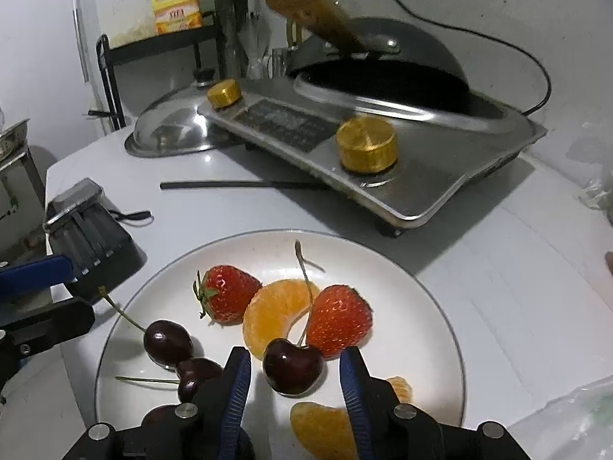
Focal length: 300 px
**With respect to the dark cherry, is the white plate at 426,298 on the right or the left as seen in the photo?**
right

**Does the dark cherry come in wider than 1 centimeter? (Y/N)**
Y.

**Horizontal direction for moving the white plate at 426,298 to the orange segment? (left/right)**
left

